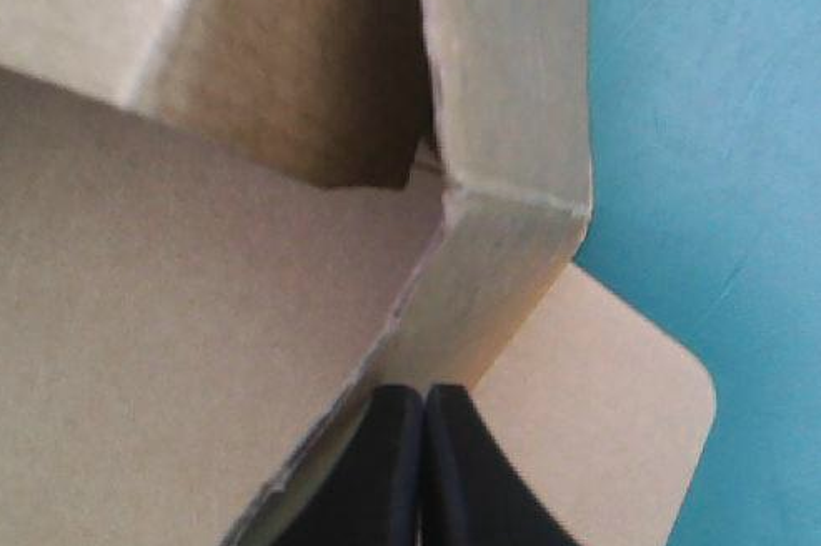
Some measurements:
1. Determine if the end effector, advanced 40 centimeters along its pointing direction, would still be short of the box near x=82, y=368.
no
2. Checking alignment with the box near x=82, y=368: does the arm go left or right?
left
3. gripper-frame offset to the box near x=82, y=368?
13.2 centimeters left, 9.4 centimeters down, 18.1 centimeters forward
